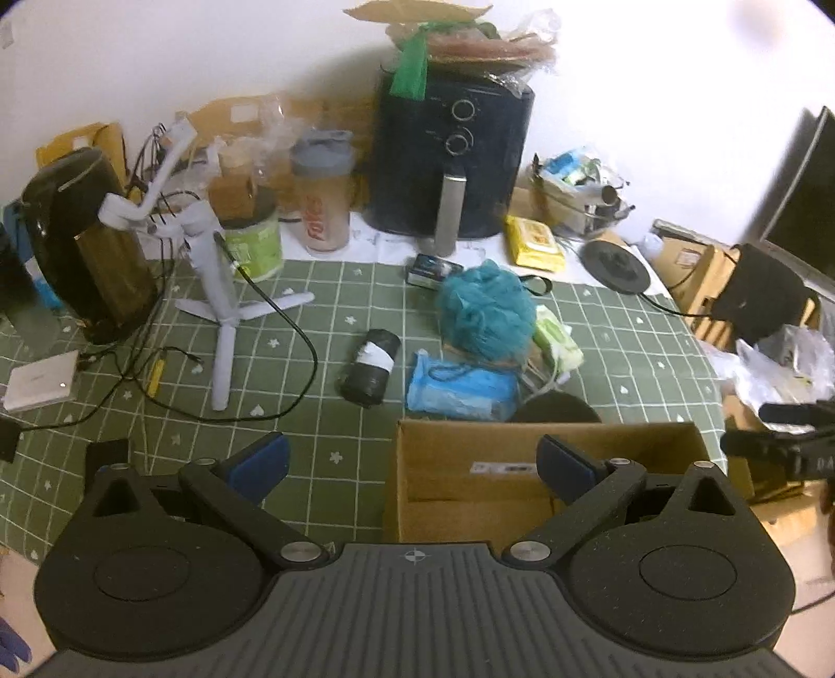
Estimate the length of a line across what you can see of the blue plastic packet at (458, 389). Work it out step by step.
Real size ≈ 12.9 cm
Opposite edges: (411, 379), (516, 403)
Size in pixels = √((516 − 411)² + (403 − 379)²) = 108 px
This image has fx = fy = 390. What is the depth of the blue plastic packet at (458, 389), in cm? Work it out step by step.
Distance from the camera = focal length × real size / size in pixels = 390 × 12.9 / 108 = 46.6 cm
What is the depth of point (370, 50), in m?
0.668
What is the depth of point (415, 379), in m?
0.454
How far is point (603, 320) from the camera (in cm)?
58.0
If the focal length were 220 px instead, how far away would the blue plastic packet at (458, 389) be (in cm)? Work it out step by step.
Distance from the camera = focal length × real size / size in pixels = 220 × 12.9 / 108 = 26.3 cm
